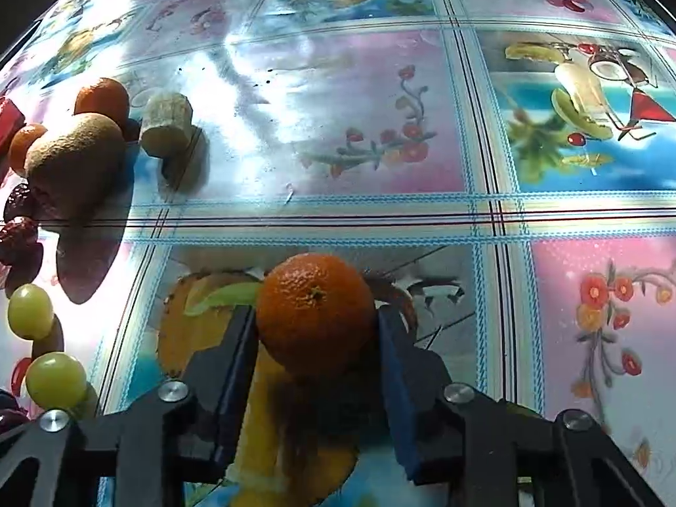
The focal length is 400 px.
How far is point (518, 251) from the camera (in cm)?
13.3
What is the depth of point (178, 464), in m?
0.06
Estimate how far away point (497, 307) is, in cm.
12.3
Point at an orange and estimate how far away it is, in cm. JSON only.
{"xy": [316, 309], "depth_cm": 10.5}
